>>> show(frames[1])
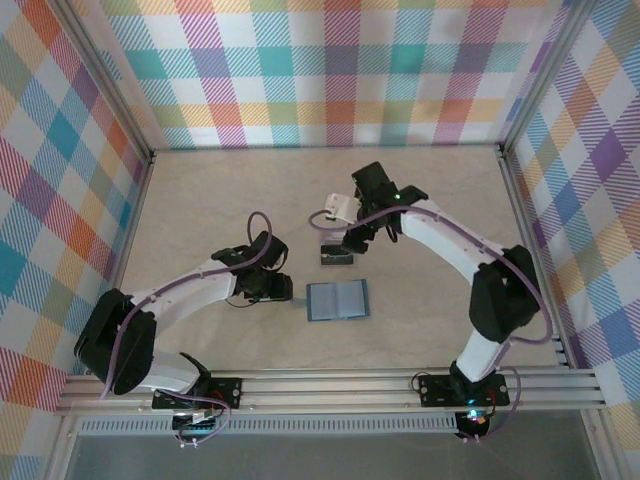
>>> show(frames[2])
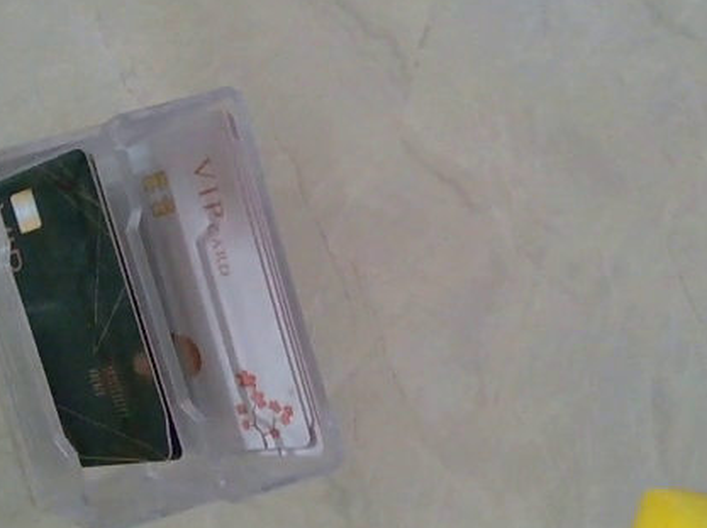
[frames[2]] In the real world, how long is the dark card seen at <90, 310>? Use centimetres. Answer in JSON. {"value_cm": 8.7}
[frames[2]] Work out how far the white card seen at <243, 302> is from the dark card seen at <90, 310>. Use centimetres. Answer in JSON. {"value_cm": 4.4}
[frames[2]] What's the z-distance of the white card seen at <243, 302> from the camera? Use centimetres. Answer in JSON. {"value_cm": 17.7}
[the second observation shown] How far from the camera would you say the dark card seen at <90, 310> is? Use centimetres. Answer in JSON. {"value_cm": 18.4}
